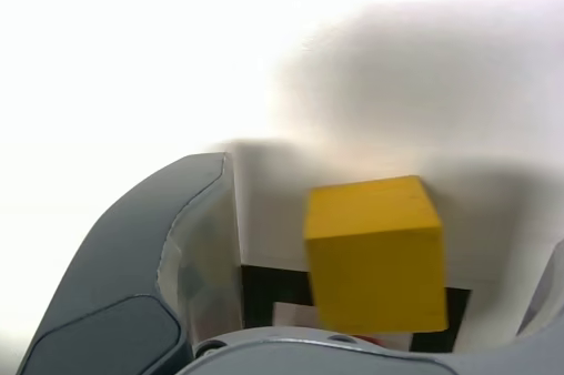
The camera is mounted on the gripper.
What's the yellow cube's width? No need to be exact.
around 4 cm

What depth would a depth sensor at the camera report for the yellow cube? No need to be exact.
around 13 cm

